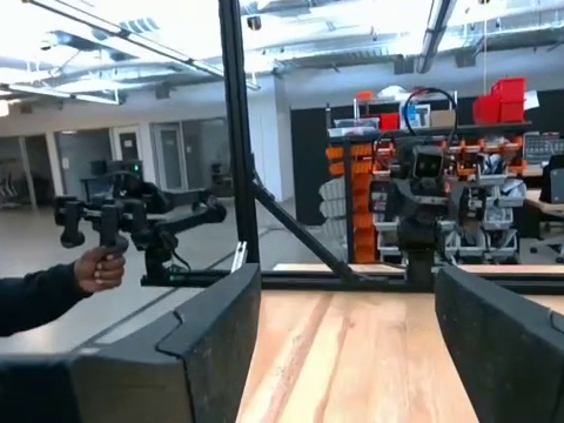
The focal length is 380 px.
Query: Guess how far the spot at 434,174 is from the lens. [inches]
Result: About 23 in.
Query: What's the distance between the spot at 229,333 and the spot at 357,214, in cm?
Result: About 232 cm.
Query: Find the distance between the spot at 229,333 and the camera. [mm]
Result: About 77 mm.
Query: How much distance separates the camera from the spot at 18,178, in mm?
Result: About 5189 mm.
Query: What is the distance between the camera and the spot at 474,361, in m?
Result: About 0.08 m.
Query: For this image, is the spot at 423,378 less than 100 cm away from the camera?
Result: Yes.
